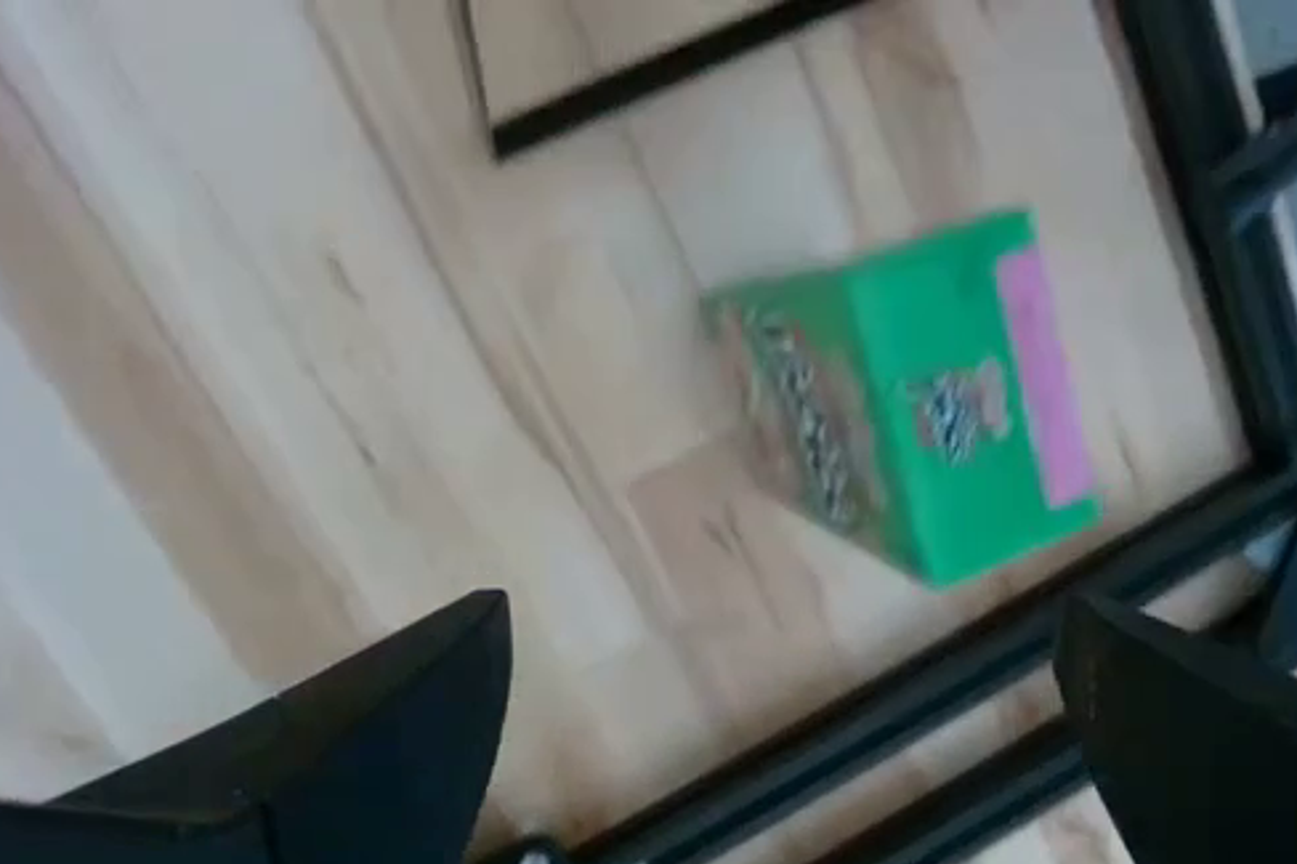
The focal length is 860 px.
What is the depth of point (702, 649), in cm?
30.4
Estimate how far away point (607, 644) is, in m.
0.296
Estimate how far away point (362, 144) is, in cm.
25.3
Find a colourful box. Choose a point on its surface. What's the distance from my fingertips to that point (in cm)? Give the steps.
Where the fingertips would meet: at (787, 633), depth ≈ 10.9 cm
Colourful box: at (891, 349), depth ≈ 17.1 cm
Forward = object depth − fingertip depth = 17.1 − 10.9 = 6.2 cm
Right of the fingertips ≈ 2.7 cm
Down from the fingertips ≈ -4.6 cm
Straight-line distance = √(forward² + right² + down²) = √(6.2² + 2.7² + (-4.6)²) = 8.2 cm
